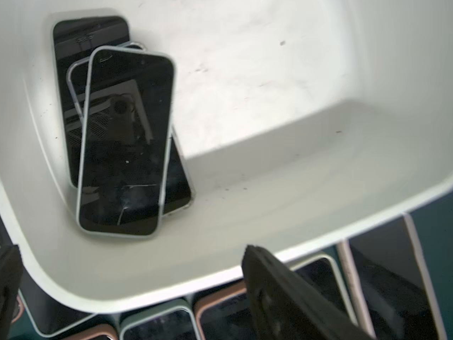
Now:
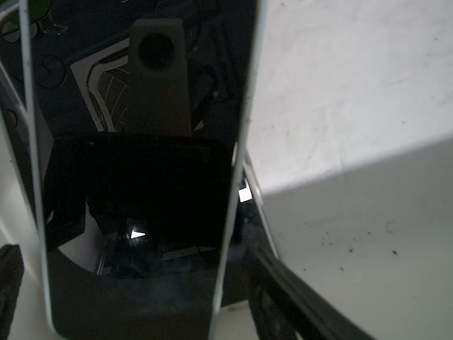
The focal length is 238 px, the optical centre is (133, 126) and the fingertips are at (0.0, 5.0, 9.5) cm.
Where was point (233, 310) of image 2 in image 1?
[170, 214]
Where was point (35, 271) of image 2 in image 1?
[65, 197]
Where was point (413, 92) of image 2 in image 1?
[243, 113]
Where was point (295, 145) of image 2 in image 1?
[198, 134]
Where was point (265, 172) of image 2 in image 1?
[185, 147]
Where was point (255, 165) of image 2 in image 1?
[181, 143]
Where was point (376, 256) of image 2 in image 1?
[238, 191]
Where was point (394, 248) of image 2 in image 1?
[245, 187]
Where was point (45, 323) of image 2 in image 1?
[73, 224]
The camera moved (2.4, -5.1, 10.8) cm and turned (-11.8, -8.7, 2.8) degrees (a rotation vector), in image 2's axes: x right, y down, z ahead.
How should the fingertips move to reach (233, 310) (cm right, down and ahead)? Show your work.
In image 1: (170, 214)
Lens distortion: small
With the camera's turn undone = (170, 214) rotated by (11.8, 8.7, -2.8) degrees = (208, 161)
Shift in y = 161 - 310 = -149 px
Pixels from centre = 161 - 126 = 35 px
Depth = (focal length * move down - pixels from centre * move ahead) / shift = (238 * (-5.1) - 35 * 10.8) / (-149) = (-1213.8 - 378) / (-149) = -1591.8 / (-149) = 10.7 cm
Right of the camera ≈ 4.5 cm
Down from the camera ≈ 7.8 cm
Offset = (right, down, depth) - fingertips = (4.5, 7.8, 10.7) - (0.0, 5.0, 9.5) = (4.5, 2.8, 1.2) cm
Between the fingers? no
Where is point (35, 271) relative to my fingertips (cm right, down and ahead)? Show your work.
In image 1: (65, 197)
Lens distortion: small
With the camera's turn undone = (65, 197) rotated by (11.8, 8.7, -2.8) degrees = (107, 147)
Shift in y = 147 - 271 = -124 px
Pixels from centre = 147 - 126 = 21 px
Depth = (focal length * move down - pixels from centre * move ahead) / shift = (238 * (-5.1) - 21 * 10.8) / (-124) = (-1213.8 - 226.8) / (-124) = -1440.6 / (-124) = 11.6 cm
Right of the camera ≈ -4.8 cm
Down from the camera ≈ 6.6 cm
Offset = (right, down, depth) - fingertips = (-4.8, 6.6, 11.6) - (0.0, 5.0, 9.5) = (-4.8, 1.6, 2.1) cm
Between the fingers? no
